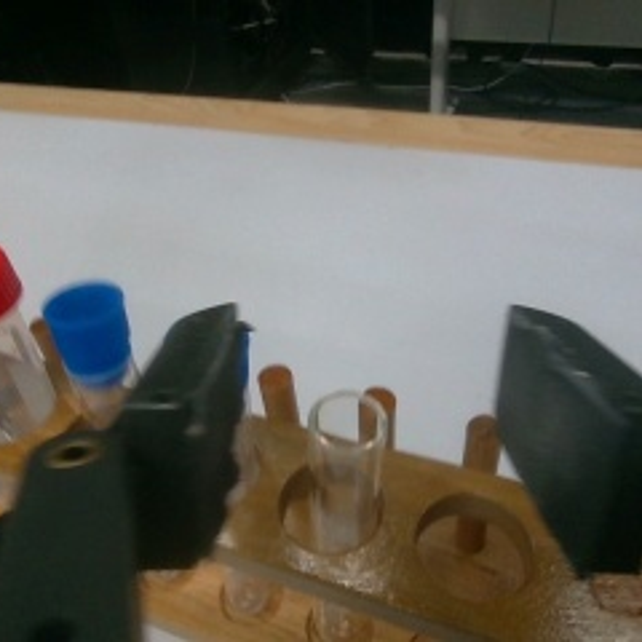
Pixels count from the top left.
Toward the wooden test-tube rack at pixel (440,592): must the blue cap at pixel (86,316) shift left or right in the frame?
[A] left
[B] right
B
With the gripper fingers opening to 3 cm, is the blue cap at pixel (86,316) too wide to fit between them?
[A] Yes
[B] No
B
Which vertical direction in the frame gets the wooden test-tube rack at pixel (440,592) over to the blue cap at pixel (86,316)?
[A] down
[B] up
B
